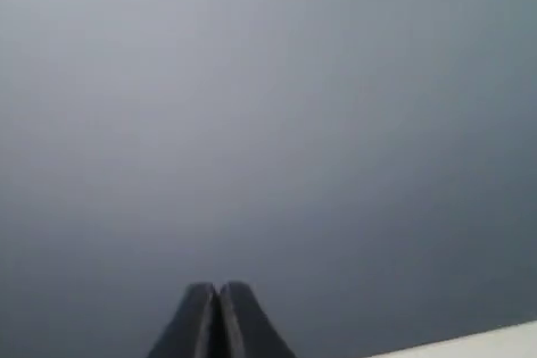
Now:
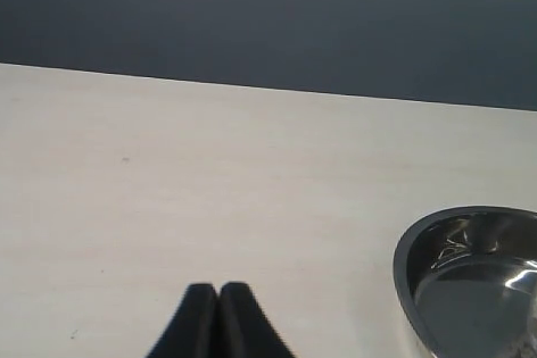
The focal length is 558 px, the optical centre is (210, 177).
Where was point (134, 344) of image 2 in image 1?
out of view
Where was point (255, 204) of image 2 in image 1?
out of view
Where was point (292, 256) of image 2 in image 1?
out of view
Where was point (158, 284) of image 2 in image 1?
out of view
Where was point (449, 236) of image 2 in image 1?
out of view
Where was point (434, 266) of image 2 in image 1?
out of view
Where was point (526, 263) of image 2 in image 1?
out of view
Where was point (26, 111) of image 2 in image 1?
out of view
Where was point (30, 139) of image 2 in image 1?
out of view
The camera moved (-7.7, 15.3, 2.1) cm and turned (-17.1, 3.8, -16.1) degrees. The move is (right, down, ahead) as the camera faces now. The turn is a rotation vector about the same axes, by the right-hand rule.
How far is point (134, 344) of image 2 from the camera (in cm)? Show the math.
Same point in image 1: out of view, so can't triangulate
Depth by eye ≈ 33.7 cm
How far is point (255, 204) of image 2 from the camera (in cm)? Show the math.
Same point in image 1: out of view, so can't triangulate
Depth by eye ≈ 47.8 cm
